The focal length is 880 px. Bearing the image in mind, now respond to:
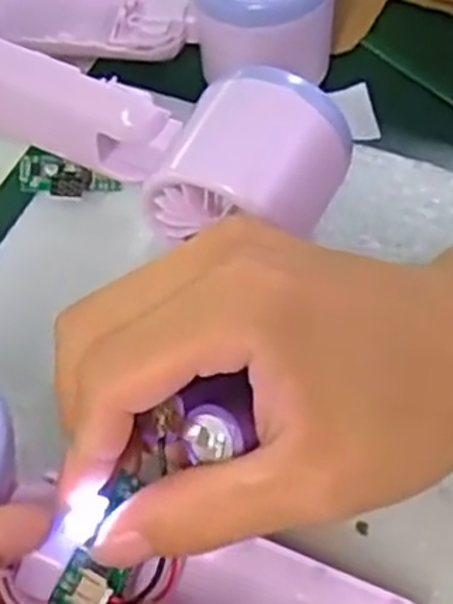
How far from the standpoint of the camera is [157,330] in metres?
0.200

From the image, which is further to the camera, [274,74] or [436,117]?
[436,117]

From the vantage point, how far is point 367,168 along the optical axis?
13.14 inches

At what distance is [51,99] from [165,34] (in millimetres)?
84

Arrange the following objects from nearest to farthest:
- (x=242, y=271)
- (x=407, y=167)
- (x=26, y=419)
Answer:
(x=242, y=271)
(x=26, y=419)
(x=407, y=167)

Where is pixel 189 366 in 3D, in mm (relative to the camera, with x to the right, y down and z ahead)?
(-9, 15, 201)

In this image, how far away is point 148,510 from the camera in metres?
0.210

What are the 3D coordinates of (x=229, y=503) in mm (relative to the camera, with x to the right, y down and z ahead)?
(0, 46, 207)

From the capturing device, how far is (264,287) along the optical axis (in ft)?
0.646

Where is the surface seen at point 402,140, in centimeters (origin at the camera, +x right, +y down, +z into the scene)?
(7.1, -6.6, 36.2)

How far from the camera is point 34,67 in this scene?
0.972 ft

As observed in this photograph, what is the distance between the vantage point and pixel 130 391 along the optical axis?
0.662 feet

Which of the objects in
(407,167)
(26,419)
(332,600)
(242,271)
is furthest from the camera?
(407,167)

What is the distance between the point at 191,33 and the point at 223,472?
219mm

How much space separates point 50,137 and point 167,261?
12.0 centimetres

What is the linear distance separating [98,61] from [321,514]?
24.0cm

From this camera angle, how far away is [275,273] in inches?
7.92

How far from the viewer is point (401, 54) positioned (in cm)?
39.5

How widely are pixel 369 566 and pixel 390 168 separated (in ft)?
0.492

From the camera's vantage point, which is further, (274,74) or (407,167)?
(407,167)

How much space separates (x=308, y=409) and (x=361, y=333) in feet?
0.072

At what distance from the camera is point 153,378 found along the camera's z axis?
201 mm

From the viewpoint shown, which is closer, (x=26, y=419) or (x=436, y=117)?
(x=26, y=419)
